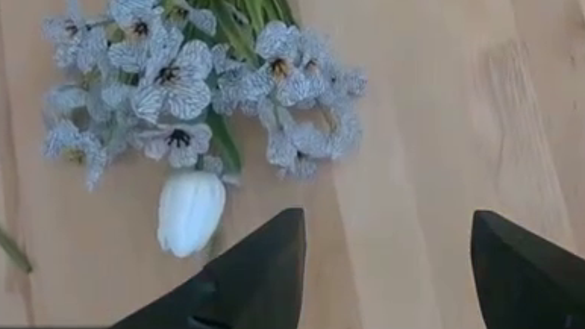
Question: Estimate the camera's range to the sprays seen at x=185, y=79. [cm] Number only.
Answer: 23.3

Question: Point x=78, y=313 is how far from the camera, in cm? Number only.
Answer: 30.3

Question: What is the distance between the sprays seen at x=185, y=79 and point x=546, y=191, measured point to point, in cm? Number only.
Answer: 22.5

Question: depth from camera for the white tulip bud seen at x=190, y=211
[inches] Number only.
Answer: 10.3

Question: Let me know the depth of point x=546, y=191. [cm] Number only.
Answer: 29.3

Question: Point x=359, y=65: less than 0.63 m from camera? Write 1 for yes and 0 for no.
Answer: 1

